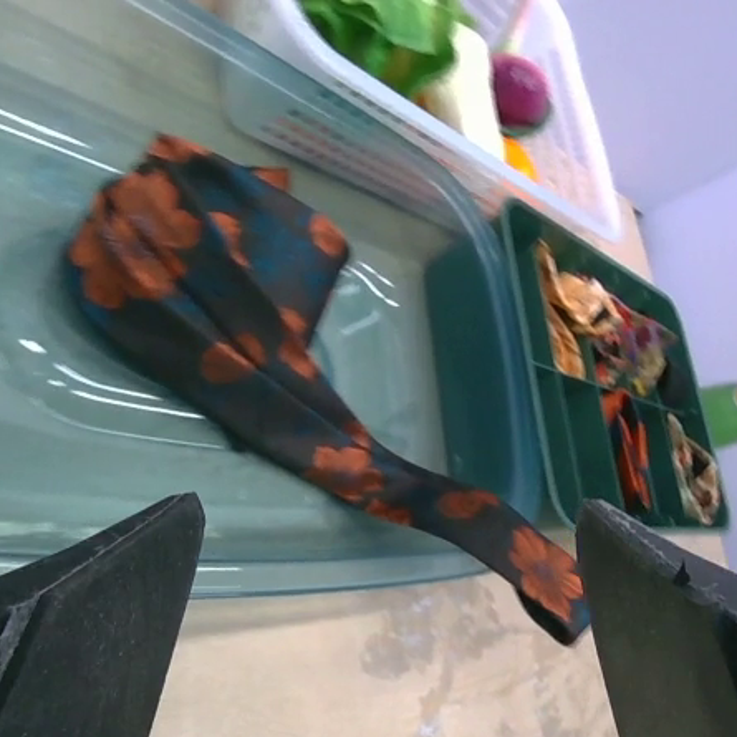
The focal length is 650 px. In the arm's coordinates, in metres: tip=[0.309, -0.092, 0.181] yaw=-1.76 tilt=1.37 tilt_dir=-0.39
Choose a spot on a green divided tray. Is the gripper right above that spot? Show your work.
Green divided tray: at (593, 471)
Where the gripper would land: (93, 597)
Gap right in the picture ≈ 0.325 m
Gap up in the picture ≈ 0.123 m
Picture right, in the arm's axes = (cos(yaw), sin(yaw)) = (cos(-1.76), sin(-1.76)) = (-0.188, -0.982)
Picture up, in the arm's axes = (-sin(yaw), cos(yaw)) = (0.982, -0.188)
Move = gap right × picture right + gap up × picture up = 0.325 × (-0.188, -0.982) + 0.123 × (0.982, -0.188) = (0.060, -0.342) m
New position = tip + move = (0.309, -0.092) + (0.060, -0.342) = (0.369, -0.434) m
Distance to move = √(0.060² + (-0.342)²) = 0.347 m
Lined up (within 0.02 m)? 0.347 ≥ 0.02, so no
